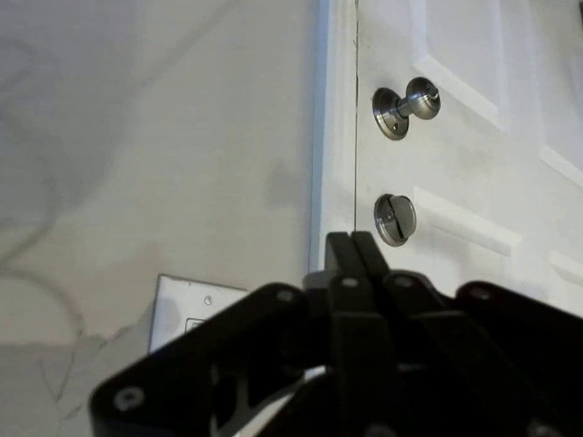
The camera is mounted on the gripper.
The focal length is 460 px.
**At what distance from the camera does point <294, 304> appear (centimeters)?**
11.7

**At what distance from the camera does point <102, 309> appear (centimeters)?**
30.2

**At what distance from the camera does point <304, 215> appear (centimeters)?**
44.3

